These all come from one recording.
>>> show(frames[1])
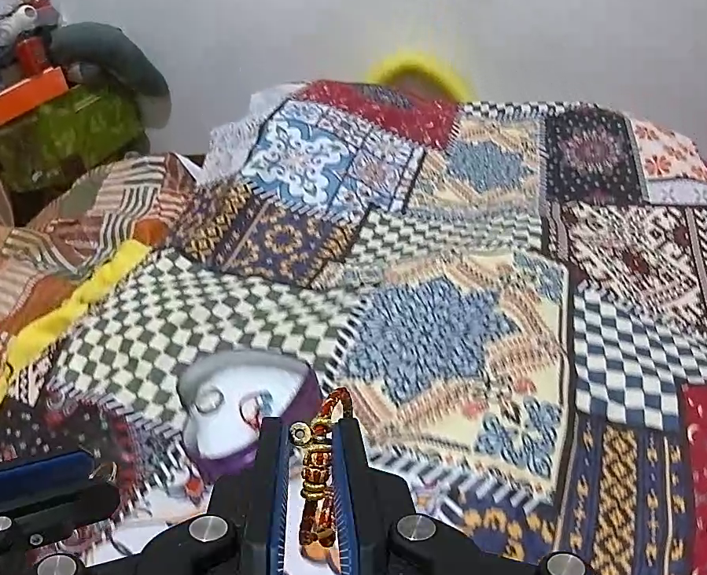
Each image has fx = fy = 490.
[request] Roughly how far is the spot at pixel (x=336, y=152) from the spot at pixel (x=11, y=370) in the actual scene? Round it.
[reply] I get 0.49 metres.
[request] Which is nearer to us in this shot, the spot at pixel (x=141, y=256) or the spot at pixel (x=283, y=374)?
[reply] The closer one is the spot at pixel (x=283, y=374).
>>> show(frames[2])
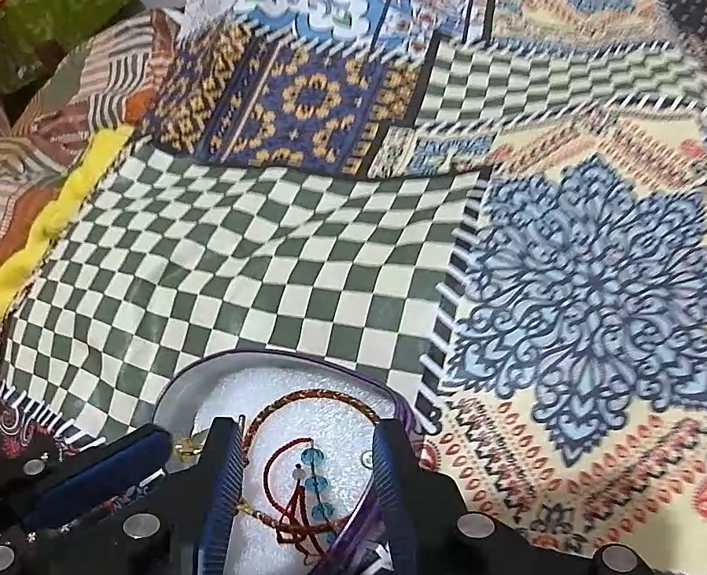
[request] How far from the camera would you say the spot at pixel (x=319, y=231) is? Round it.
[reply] Looks like 0.24 metres.
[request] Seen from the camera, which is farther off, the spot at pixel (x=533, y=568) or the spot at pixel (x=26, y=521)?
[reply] the spot at pixel (x=26, y=521)
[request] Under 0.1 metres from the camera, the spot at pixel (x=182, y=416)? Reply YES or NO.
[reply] NO
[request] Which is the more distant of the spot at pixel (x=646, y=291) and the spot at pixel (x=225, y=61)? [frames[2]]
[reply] Farther: the spot at pixel (x=225, y=61)
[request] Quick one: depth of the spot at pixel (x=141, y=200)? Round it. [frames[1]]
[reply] That's 1.00 metres.
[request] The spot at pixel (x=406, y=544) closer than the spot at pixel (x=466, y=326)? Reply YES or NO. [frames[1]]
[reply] YES
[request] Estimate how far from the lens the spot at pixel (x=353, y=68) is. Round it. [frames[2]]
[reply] Approximately 0.33 metres.
